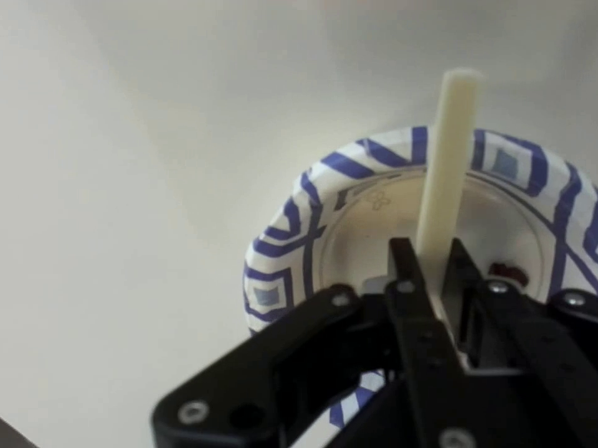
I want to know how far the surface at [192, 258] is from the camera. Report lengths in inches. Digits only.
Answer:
9.0
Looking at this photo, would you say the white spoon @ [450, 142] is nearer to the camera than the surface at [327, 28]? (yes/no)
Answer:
Yes.
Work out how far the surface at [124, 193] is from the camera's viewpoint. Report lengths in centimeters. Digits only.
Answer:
22.0
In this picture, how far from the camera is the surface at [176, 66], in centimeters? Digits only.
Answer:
18.9
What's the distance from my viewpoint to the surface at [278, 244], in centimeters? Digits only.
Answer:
16.9
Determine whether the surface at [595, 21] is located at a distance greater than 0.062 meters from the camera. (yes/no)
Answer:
Yes.
